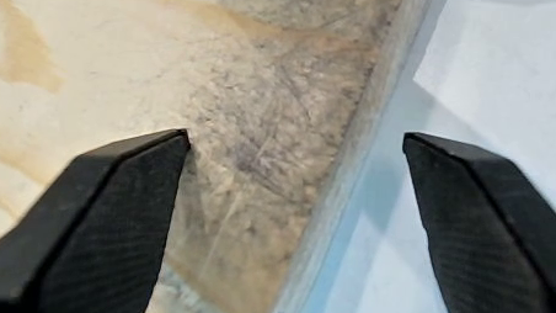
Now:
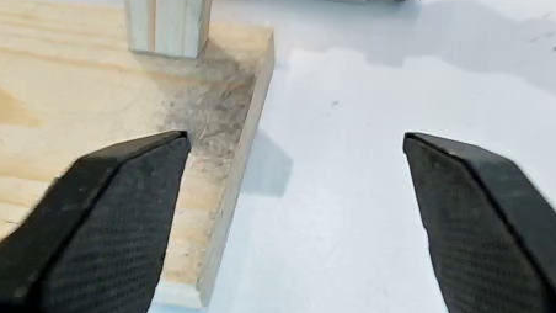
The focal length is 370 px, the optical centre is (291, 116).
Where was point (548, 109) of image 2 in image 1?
out of view
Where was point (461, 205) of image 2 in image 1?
on the gripper
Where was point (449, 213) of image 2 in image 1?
on the gripper
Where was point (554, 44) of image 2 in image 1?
out of view
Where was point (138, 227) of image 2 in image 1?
on the gripper
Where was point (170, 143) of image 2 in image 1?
on the gripper
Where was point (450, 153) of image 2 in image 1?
on the gripper
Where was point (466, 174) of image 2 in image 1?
on the gripper
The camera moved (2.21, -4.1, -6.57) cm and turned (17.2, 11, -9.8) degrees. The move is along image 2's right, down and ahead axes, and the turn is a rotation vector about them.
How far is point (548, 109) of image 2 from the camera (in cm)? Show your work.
In image 1: out of view, so can't triangulate
Estimated depth ≈ 20.4 cm
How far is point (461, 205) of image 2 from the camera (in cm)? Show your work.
In image 1: it moves with the camera, so can't triangulate
Estimated depth ≈ 6.9 cm
